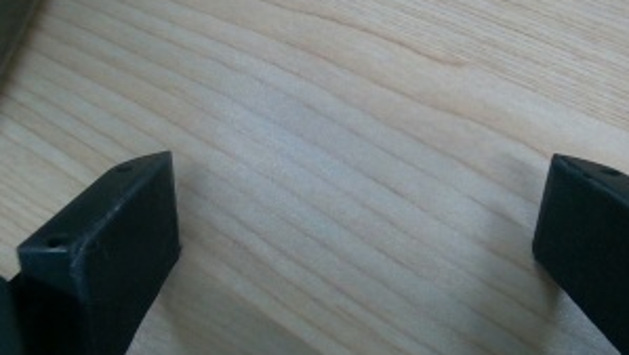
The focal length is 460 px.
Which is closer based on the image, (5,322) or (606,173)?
(5,322)

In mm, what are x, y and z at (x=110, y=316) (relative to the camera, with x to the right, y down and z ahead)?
(-29, 20, 66)

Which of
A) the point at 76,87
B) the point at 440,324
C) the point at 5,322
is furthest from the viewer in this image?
the point at 76,87

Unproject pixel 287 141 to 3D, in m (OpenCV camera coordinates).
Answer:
(-0.007, -0.009, 0.114)

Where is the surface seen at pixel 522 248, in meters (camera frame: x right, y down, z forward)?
(0.046, 0.016, 0.102)

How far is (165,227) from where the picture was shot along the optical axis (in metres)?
0.084

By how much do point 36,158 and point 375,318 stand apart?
0.090 metres

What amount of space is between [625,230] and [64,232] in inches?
3.18

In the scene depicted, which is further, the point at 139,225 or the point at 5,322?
the point at 139,225

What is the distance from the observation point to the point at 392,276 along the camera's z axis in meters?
0.100

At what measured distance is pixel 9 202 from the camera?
107mm

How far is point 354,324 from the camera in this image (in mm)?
95

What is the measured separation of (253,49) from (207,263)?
61mm

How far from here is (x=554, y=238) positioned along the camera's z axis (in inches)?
3.34

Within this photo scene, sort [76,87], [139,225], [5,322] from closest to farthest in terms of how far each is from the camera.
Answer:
[5,322]
[139,225]
[76,87]

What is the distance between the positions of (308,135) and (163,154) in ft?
0.130

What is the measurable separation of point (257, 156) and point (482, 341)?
6.4 centimetres

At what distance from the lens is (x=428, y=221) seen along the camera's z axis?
0.344 feet

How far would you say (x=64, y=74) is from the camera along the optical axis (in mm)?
123

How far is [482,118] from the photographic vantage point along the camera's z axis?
0.384ft

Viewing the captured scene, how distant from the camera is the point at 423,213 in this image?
10.6 cm

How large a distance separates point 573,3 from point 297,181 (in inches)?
3.97

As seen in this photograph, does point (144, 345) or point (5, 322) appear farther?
point (144, 345)
